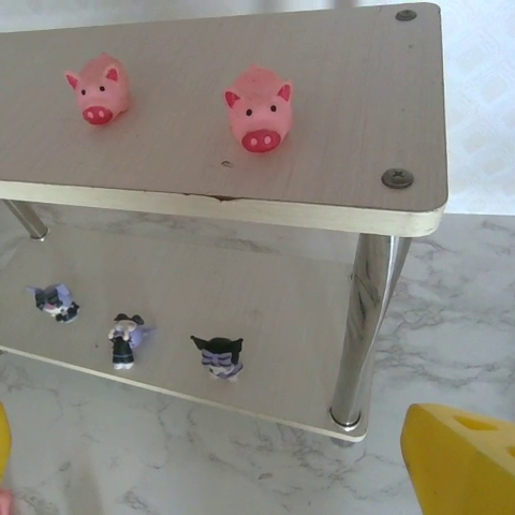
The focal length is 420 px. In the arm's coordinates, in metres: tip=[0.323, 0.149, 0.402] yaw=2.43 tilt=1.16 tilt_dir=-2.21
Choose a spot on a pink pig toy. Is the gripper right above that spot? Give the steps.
Pink pig toy: pixel (259, 97)
Going straight down, the gripper lands: below the image
Error right in the image ≈ 0.024 m
Error up in the image ≈ 0.150 m
Image right, in the arm's axes = (cos(yaw), sin(yaw)) = (cos(2.43), sin(2.43)) = (-0.757, 0.653)
Image up, in the arm's axes = (-sin(yaw), cos(yaw)) = (-0.653, -0.757)
Move = error right × image right + error up × image up = 0.024 × (-0.757, 0.653) + 0.150 × (-0.653, -0.757) = (-0.116, -0.098) m
Target = tip + move = (0.323, 0.149) + (-0.116, -0.098) = (0.207, 0.051) m
Distance to move = √((-0.116)² + (-0.098)²) = 0.152 m
Lined up (within 0.02 m)? 0.152 ≥ 0.02, so no
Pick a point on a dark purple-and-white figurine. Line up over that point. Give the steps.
Dark purple-and-white figurine: pixel (128, 335)
Going straight down, the gripper lands: below the image
Error right in the image ≈ -0.134 m
Error up in the image ≈ 0.206 m
Image right, in the arm's axes = (cos(yaw), sin(yaw)) = (cos(2.43), sin(2.43)) = (-0.757, 0.653)
Image up, in the arm's axes = (-sin(yaw), cos(yaw)) = (-0.653, -0.757)
Move = error right × image right + error up × image up = -0.134 × (-0.757, 0.653) + 0.206 × (-0.653, -0.757) = (-0.033, -0.243) m
Target = tip + move = (0.323, 0.149) + (-0.033, -0.243) = (0.290, -0.094) m
Distance to move = √((-0.033)² + (-0.243)²) = 0.245 m
Lined up already (within 0.02 m)? 0.245 ≥ 0.02, so no
